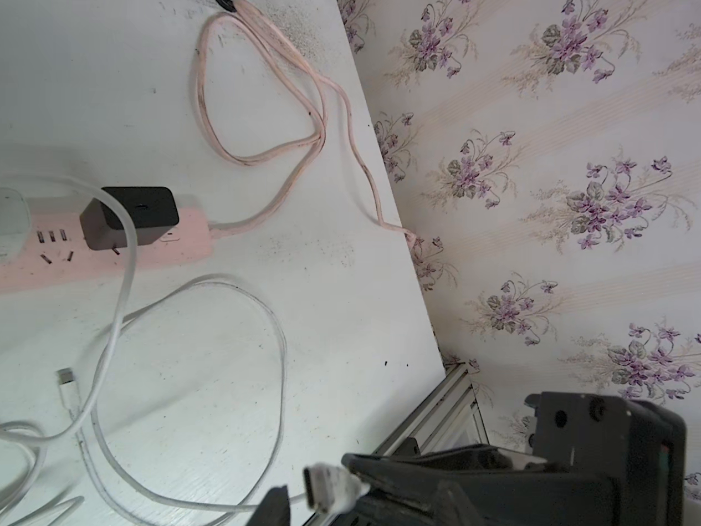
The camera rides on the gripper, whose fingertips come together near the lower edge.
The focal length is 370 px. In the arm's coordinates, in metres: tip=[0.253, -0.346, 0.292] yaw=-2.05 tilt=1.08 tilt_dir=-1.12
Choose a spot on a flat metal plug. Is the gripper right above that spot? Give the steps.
Flat metal plug: at (320, 486)
Where the gripper would land: (326, 495)
Offset right in the picture ≈ -0.001 m
Offset up in the picture ≈ 0.003 m
Picture right, in the arm's axes = (cos(yaw), sin(yaw)) = (cos(-2.05), sin(-2.05)) = (-0.461, -0.887)
Picture up, in the arm's axes = (-sin(yaw), cos(yaw)) = (0.887, -0.461)
Move = offset right × picture right + offset up × picture up = -0.001 × (-0.461, -0.887) + 0.003 × (0.887, -0.461) = (0.003, 0.000) m
Target = tip + move = (0.253, -0.346) + (0.003, 0.000) = (0.256, -0.346) m
Distance to move = √(0.003² + 0.000²) = 0.003 m
Lined up (within 0.02 m)? 0.003 < 0.02, so yes
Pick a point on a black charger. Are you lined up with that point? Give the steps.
Black charger: at (155, 210)
Where the gripper would land: (326, 495)
Offset right in the picture ≈ -0.003 m
Offset up in the picture ≈ 0.154 m
Picture right, in the arm's axes = (cos(yaw), sin(yaw)) = (cos(-2.05), sin(-2.05)) = (-0.461, -0.887)
Picture up, in the arm's axes = (-sin(yaw), cos(yaw)) = (0.887, -0.461)
Move = offset right × picture right + offset up × picture up = -0.003 × (-0.461, -0.887) + 0.154 × (0.887, -0.461) = (0.138, -0.068) m
Target = tip + move = (0.253, -0.346) + (0.138, -0.068) = (0.391, -0.414) m
Distance to move = √(0.138² + (-0.068)²) = 0.154 m
Lined up (within 0.02 m)? 0.154 ≥ 0.02, so no
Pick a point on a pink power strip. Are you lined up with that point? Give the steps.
Pink power strip: at (30, 264)
Where the gripper would land: (326, 495)
Offset right in the picture ≈ -0.057 m
Offset up in the picture ≈ 0.114 m
Picture right, in the arm's axes = (cos(yaw), sin(yaw)) = (cos(-2.05), sin(-2.05)) = (-0.461, -0.887)
Picture up, in the arm's axes = (-sin(yaw), cos(yaw)) = (0.887, -0.461)
Move = offset right × picture right + offset up × picture up = -0.057 × (-0.461, -0.887) + 0.114 × (0.887, -0.461) = (0.127, -0.002) m
Target = tip + move = (0.253, -0.346) + (0.127, -0.002) = (0.380, -0.348) m
Distance to move = √(0.127² + (-0.002)²) = 0.127 m
Lined up (within 0.02 m)? 0.127 ≥ 0.02, so no
